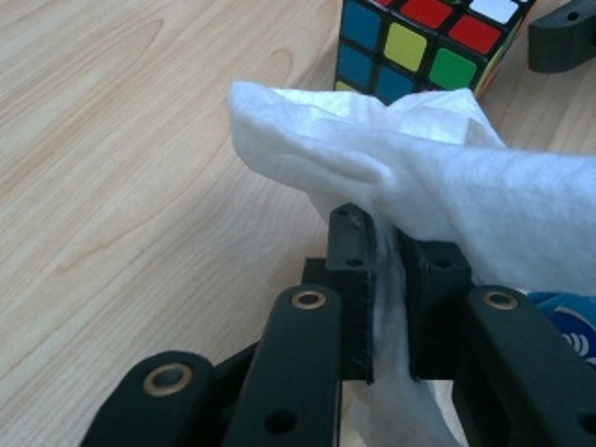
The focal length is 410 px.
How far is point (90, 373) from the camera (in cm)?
12.5
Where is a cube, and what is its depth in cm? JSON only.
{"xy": [418, 45], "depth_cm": 14.5}
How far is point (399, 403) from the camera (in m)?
0.09
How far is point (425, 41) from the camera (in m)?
0.14
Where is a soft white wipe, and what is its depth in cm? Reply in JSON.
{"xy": [587, 226], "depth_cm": 7.5}
